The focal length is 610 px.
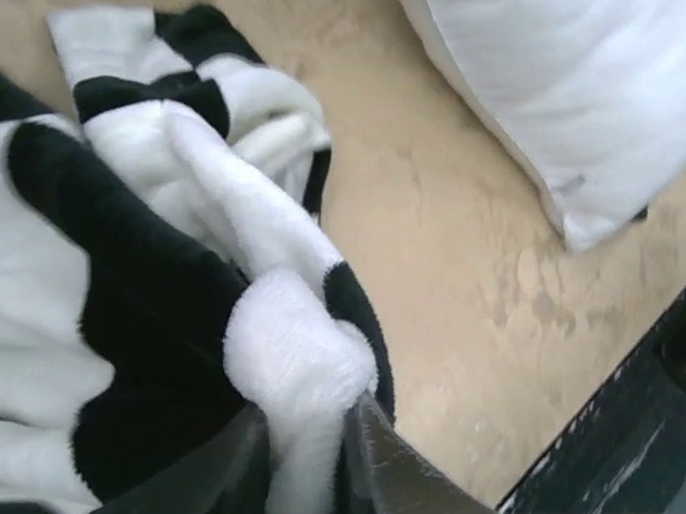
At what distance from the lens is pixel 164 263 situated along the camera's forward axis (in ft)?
0.700

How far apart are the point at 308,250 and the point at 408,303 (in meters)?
0.298

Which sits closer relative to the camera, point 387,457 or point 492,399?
point 387,457

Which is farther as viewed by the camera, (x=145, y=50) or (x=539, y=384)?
(x=539, y=384)

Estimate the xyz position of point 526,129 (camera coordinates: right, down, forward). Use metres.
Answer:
(0.136, -0.094, 0.457)

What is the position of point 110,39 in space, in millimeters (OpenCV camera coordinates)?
(-153, -143, 408)

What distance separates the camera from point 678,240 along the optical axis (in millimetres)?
586

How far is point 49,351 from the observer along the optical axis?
11.44 inches

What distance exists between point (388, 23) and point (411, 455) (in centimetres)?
47.4

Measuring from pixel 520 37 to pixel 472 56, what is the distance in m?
0.040

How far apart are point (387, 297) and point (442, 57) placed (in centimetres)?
17.6

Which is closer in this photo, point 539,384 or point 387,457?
point 387,457

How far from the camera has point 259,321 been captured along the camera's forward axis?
133 millimetres

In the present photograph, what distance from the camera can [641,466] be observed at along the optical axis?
0.498 m

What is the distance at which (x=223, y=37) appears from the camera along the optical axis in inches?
16.37

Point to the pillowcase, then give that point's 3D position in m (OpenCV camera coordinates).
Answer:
(602, 66), at (0.169, -0.123, 0.400)

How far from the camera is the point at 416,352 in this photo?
0.455 meters

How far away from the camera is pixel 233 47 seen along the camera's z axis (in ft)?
1.358
